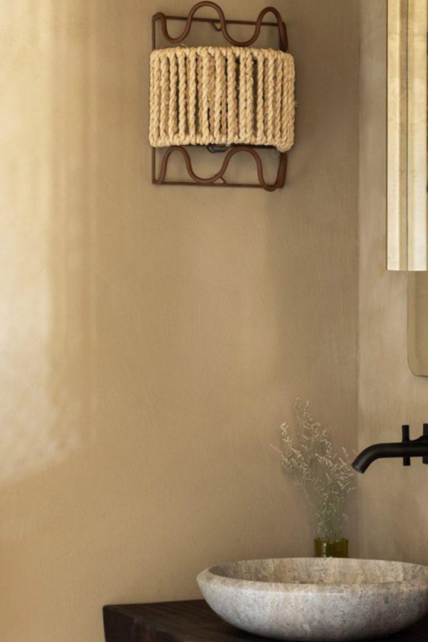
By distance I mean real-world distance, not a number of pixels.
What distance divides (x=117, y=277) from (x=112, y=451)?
332 millimetres

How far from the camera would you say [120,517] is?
3.10 metres

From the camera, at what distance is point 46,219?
10.0ft

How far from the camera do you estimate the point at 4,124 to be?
9.96ft

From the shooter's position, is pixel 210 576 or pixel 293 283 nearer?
pixel 210 576

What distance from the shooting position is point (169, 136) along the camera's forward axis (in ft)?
9.97

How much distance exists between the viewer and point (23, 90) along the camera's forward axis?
3052 millimetres

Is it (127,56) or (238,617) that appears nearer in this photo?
(238,617)

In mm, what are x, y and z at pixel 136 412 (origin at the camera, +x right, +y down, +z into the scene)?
(-149, 176, 3115)

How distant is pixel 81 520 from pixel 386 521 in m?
0.60

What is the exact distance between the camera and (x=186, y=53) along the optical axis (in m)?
3.02

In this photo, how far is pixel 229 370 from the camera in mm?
3190

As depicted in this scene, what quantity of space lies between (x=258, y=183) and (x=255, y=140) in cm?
18

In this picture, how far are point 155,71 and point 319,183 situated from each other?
17.1 inches

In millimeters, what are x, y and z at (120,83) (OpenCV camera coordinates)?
(-180, -454, 3116)

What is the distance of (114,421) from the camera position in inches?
122

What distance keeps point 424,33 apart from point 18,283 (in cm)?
88

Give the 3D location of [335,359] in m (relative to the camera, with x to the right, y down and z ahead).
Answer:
(0.25, 0.08, 3.27)

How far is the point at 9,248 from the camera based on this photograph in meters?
3.03

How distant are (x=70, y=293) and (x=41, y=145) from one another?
283 millimetres

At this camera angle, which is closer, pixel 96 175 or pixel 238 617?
pixel 238 617
